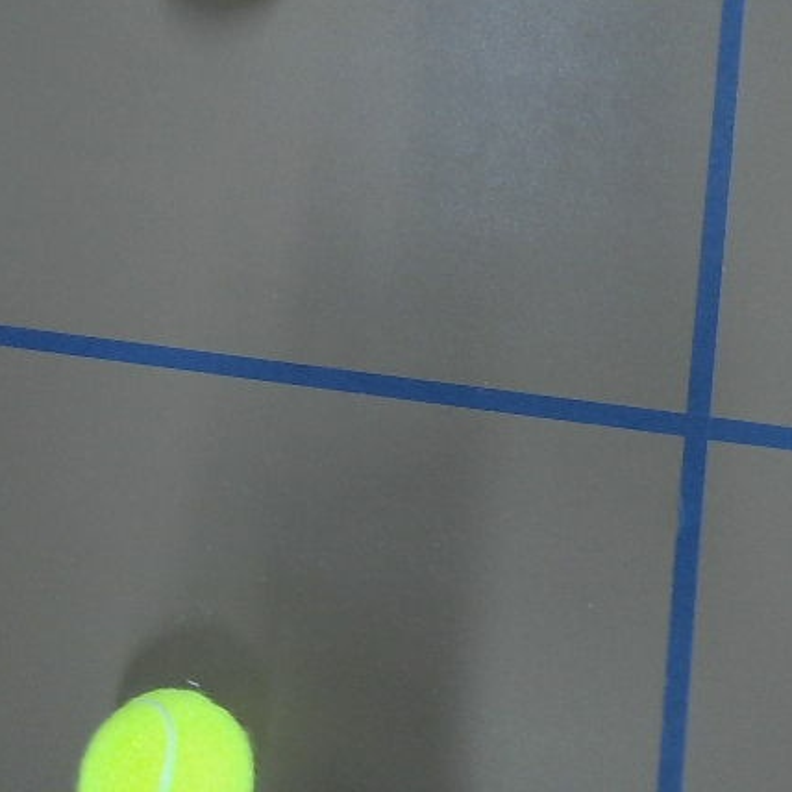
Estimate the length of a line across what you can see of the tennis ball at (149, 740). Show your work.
Real span ≈ 6.2 cm
Edges: (91, 740), (248, 740)
Span in pixels = 248 - 91 = 157 px
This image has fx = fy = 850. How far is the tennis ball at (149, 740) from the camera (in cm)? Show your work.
Distance = focal length × real span / span in pixels = 850 × 6.2 / 157 = 33.6 cm
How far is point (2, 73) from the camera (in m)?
0.442
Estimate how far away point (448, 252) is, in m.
0.402
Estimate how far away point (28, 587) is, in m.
0.399
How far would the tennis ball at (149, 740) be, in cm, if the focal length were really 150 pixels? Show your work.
Distance = focal length × real span / span in pixels = 150 × 6.2 / 157 = 5.9 cm
